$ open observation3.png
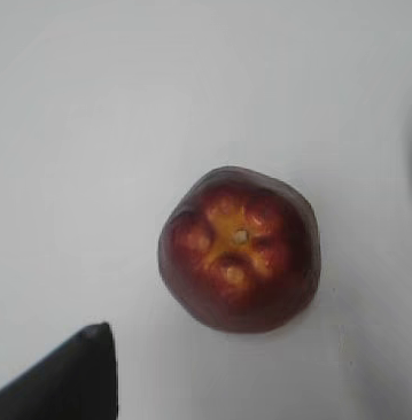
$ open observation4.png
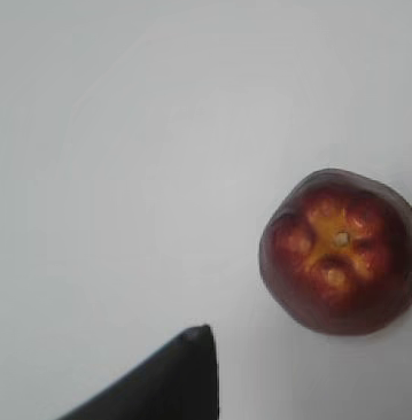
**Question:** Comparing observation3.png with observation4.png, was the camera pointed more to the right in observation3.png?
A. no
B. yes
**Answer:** B

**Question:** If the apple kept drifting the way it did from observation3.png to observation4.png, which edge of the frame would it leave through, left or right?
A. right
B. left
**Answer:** A

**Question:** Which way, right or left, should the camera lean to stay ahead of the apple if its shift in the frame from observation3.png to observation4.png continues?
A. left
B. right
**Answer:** B

